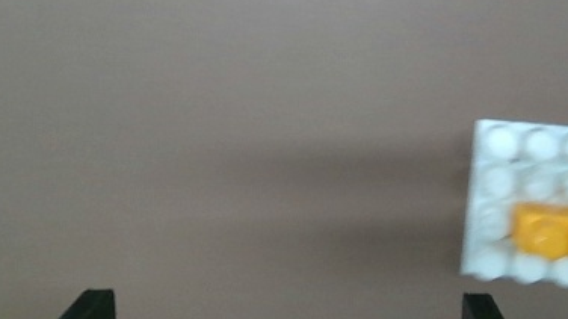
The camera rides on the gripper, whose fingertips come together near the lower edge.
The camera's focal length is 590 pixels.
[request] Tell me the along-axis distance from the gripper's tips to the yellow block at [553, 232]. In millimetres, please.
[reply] Roughly 260 mm.
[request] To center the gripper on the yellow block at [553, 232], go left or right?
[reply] Right.
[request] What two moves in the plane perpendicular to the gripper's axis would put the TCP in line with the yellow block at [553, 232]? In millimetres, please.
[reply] Right: 176 mm, down: 70 mm.
